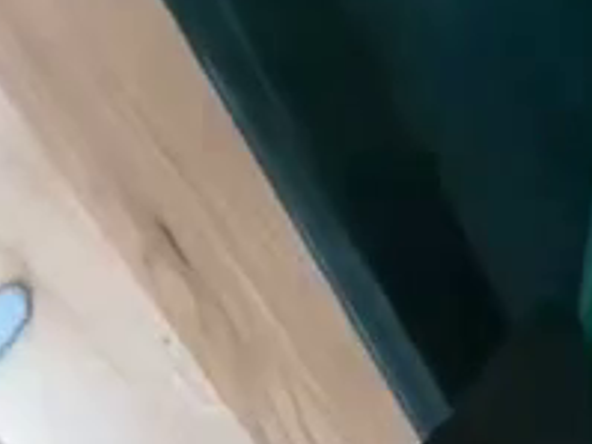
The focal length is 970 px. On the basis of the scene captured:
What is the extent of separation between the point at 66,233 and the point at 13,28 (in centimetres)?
3.8

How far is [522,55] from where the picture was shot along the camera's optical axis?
16.1 centimetres

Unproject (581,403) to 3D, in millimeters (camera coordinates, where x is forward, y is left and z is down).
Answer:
(77, -23, 15)

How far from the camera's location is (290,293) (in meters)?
0.18

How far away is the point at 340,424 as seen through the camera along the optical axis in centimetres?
19.2

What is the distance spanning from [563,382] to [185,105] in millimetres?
110

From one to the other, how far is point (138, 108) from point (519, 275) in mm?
74

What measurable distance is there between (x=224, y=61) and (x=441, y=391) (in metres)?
0.07

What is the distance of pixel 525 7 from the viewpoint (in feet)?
0.52

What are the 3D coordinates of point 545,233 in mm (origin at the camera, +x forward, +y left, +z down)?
(170, -45, 2)

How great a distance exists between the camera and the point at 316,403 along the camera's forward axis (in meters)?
0.19

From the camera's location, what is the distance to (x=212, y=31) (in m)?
0.17

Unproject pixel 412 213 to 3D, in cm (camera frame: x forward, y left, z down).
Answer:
(17.2, -2.1, -0.2)

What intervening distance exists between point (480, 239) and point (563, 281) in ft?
0.06

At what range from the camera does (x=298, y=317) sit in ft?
0.61

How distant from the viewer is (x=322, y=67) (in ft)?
0.54

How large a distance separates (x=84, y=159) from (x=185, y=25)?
3.1 cm

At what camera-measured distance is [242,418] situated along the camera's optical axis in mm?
195
